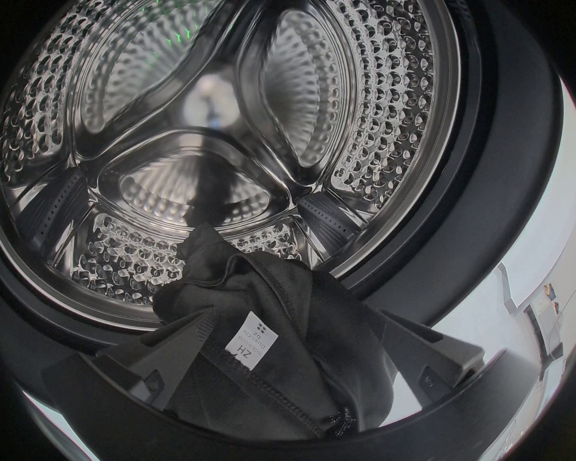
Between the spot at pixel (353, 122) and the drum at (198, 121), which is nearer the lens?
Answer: Going with the drum at (198, 121).
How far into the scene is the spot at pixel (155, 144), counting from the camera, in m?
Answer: Roughly 0.166 metres.
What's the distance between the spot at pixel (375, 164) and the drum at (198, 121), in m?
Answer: Around 0.275 metres, point to point.
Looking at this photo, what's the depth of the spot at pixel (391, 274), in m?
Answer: Around 0.104 metres.
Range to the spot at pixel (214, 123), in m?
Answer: Looks like 0.182 metres.
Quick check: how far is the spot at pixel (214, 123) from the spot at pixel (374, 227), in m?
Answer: Best guess: 0.241 metres.
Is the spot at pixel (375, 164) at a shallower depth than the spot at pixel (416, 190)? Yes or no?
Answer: no
